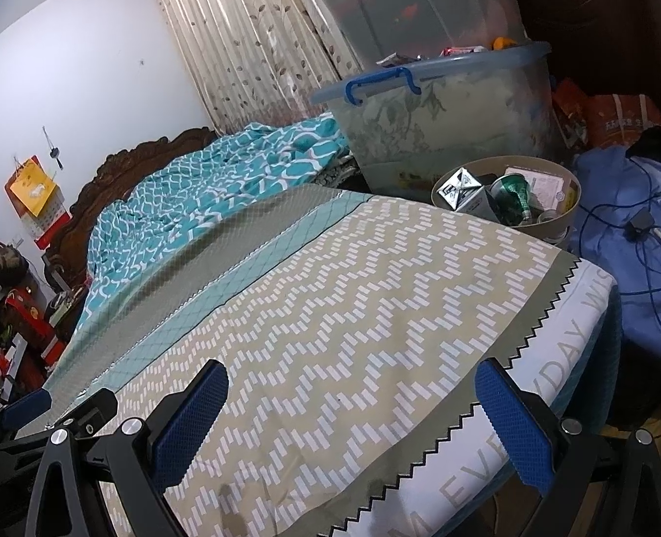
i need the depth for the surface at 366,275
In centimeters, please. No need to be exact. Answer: 28 cm
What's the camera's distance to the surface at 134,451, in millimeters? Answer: 54 mm
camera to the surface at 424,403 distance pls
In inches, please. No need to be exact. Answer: 6 in
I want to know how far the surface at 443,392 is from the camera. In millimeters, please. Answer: 163 mm
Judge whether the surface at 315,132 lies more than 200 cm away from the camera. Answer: no
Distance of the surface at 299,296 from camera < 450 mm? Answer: yes
